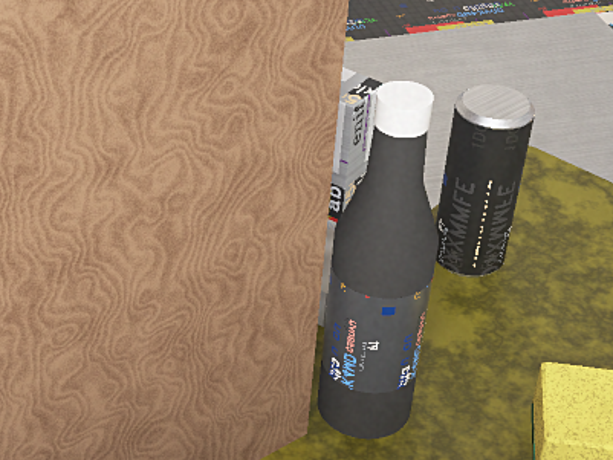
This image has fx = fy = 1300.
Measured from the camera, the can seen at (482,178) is 35 inches away.
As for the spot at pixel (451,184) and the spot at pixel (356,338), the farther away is the spot at pixel (451,184).
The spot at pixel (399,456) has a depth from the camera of 32 inches.
